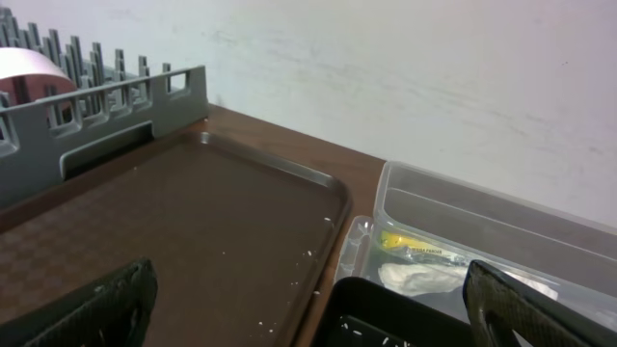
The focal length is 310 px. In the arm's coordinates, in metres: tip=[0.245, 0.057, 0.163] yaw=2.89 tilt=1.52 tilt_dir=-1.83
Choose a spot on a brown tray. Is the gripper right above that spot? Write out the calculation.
Brown tray: pixel (206, 206)
Going straight down, the gripper lands: below the picture
Offset right in the picture ~ -0.098 m
Offset up in the picture ~ 0.249 m
Picture right, in the arm's axes = (cos(yaw), sin(yaw)) = (cos(2.89), sin(2.89)) = (-0.969, 0.249)
Picture up, in the arm's axes = (-sin(yaw), cos(yaw)) = (-0.249, -0.969)
Move = offset right * picture right + offset up * picture up = -0.098 * (-0.969, 0.249) + 0.249 * (-0.249, -0.969) = (0.033, -0.266) m
New position = tip + move = (0.245, 0.057) + (0.033, -0.266) = (0.278, -0.209) m
Distance to move = sqrt(0.033**2 + (-0.266)**2) = 0.268 m
Lined up (within 0.02 m)? 0.268 >= 0.02, so no
